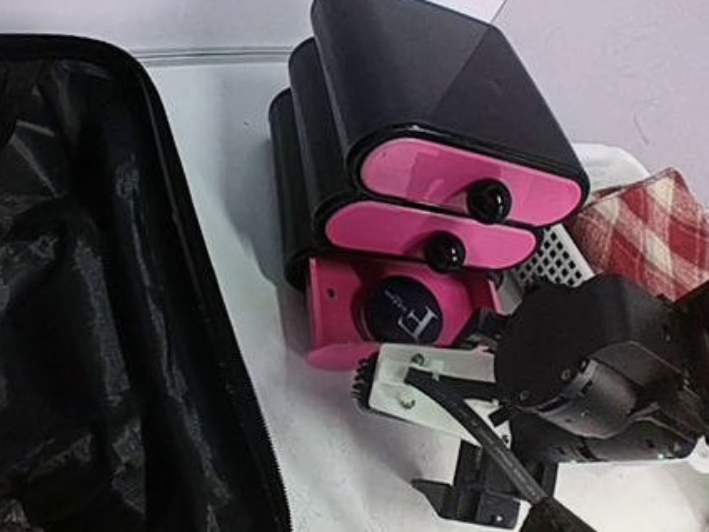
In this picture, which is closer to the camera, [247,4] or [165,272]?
[165,272]

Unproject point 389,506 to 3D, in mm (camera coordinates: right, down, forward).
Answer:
(28, 169, 380)

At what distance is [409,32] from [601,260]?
0.251 m

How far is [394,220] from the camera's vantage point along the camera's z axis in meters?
0.386

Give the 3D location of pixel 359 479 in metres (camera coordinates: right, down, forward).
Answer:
(0.006, 0.149, 0.383)

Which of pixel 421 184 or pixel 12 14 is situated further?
pixel 12 14

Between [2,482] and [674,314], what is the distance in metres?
0.350

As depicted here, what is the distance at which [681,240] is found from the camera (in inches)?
21.34

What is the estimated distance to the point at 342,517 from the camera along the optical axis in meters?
0.361

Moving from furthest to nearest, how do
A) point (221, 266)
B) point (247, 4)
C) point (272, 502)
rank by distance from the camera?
1. point (247, 4)
2. point (221, 266)
3. point (272, 502)

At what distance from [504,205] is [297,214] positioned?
0.157 metres

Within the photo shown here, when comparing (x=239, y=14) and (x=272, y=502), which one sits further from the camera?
(x=239, y=14)

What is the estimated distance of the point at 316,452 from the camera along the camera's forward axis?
38.1 centimetres

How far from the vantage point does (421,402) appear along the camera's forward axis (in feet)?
0.985

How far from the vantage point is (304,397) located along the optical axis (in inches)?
15.85

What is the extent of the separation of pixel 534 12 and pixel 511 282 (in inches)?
18.98

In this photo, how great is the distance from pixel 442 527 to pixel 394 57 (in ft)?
1.089

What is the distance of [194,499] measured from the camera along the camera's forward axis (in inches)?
9.65

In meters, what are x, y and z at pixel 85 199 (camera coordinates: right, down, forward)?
(-0.184, -0.046, 0.360)

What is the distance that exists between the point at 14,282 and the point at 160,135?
0.131 metres

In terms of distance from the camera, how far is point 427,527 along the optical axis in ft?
1.251

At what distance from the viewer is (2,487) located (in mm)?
251

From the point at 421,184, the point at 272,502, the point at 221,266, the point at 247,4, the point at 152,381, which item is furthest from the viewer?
the point at 247,4
